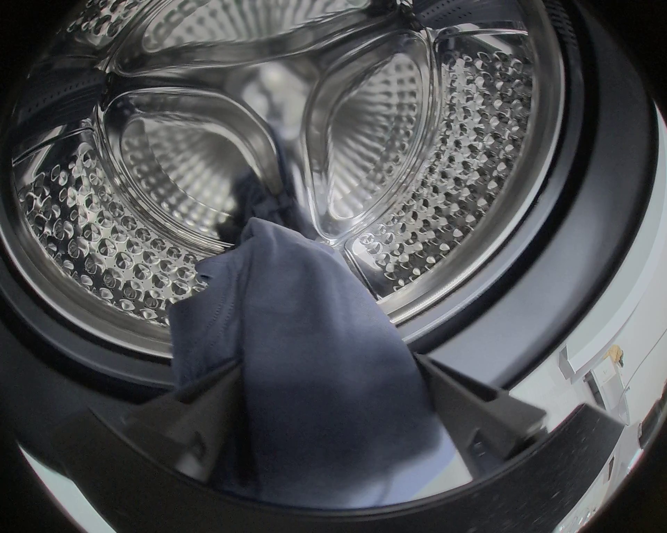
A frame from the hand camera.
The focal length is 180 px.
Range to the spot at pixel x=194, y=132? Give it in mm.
164
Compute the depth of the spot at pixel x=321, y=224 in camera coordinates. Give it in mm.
303
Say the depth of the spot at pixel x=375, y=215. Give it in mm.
329
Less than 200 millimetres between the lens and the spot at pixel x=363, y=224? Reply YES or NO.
NO.
